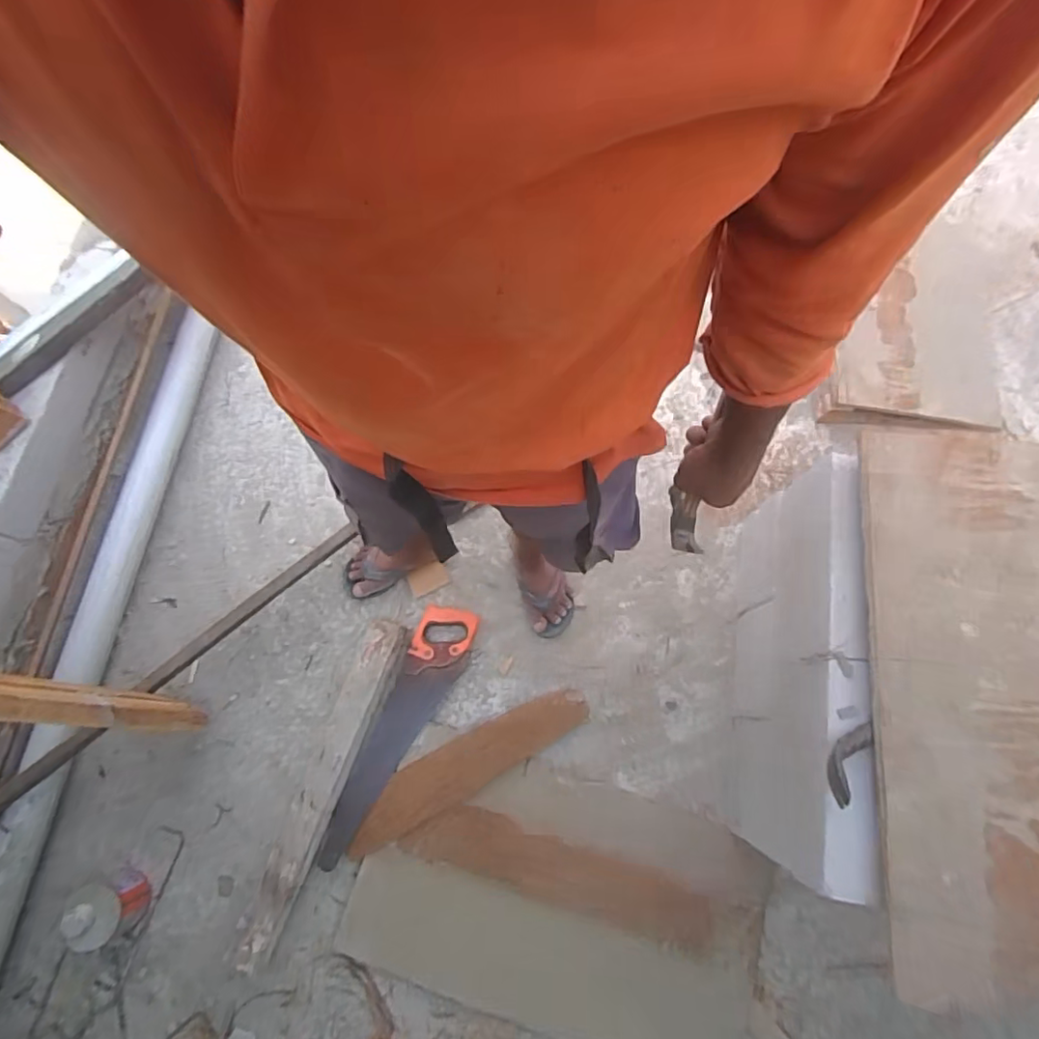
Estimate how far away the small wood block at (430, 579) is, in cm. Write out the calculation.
Endpoints: (409, 587), (447, 571)
Actual span: about 8.5 cm
Apparent span = sqrt((447 - 409)^2 + (587 - 571)^2) = 41 px
Focal length: about 590 px
Depth = focal length * actual span / apparent span = 590 * 8.5 / 41 = 122.3 cm
